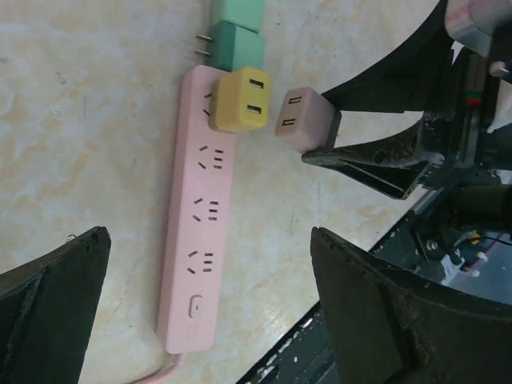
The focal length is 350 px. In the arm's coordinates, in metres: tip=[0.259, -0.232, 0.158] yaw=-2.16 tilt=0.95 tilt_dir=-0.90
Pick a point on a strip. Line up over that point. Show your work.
Strip: pixel (200, 216)
Where the gripper would land: (138, 218)
Error right in the image ≈ 0.044 m
Error up in the image ≈ 0.002 m
Image right, in the arm's axes = (cos(yaw), sin(yaw)) = (cos(-2.16), sin(-2.16)) = (-0.556, -0.831)
Image up, in the arm's axes = (-sin(yaw), cos(yaw)) = (0.831, -0.556)
Move = error right · image right + error up · image up = 0.044 · (-0.556, -0.831) + 0.002 · (0.831, -0.556) = (-0.023, -0.038) m
Goal = tip + move = (0.259, -0.232) + (-0.023, -0.038) = (0.236, -0.270) m
Length of the move = √((-0.023)² + (-0.038)²) = 0.044 m
Already lined up (within 0.02 m)? 0.044 ≥ 0.02, so no
